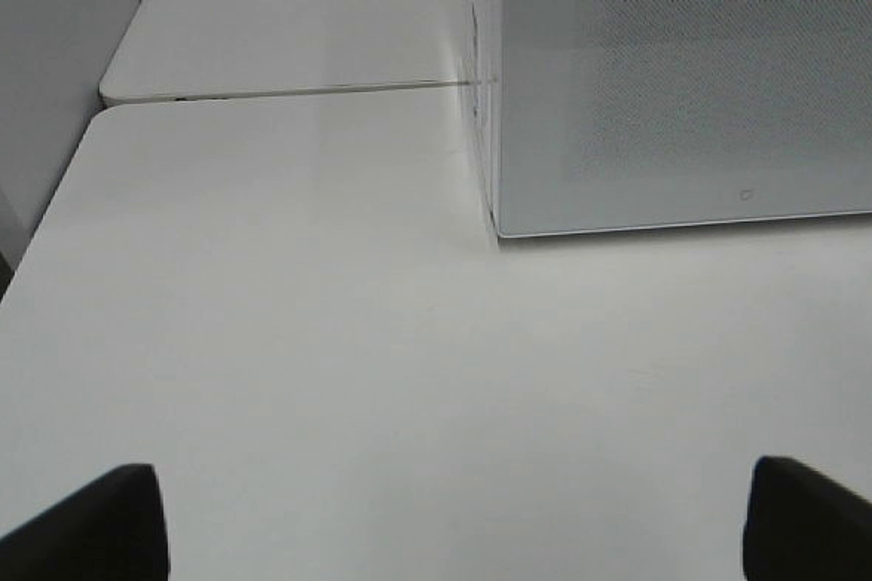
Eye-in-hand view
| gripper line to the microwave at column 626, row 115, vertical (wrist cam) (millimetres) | up 33 |
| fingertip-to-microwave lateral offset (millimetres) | right 105 |
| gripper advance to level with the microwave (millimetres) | 355 |
